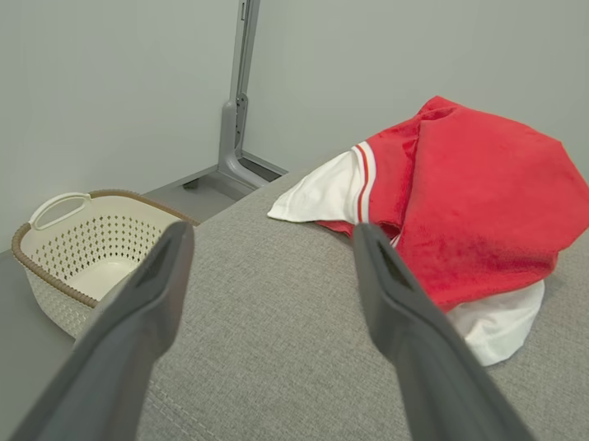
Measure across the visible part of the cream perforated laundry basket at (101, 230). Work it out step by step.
Real size ~ 23.9 cm
Edges: (35, 294), (139, 195)
Size in the image = sqrt((139 - 35)**2 + (294 - 195)**2) = 144 px
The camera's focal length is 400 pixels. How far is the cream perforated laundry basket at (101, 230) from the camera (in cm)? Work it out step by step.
Distance from the camera = focal length * real size / size in the image = 400 * 23.9 / 144 = 66.4 cm
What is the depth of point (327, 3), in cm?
85.2
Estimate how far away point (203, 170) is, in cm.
99.4
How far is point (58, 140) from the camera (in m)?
0.653
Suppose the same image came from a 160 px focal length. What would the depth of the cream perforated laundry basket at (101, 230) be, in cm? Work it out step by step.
Distance from the camera = focal length * real size / size in the image = 160 * 23.9 / 144 = 26.6 cm
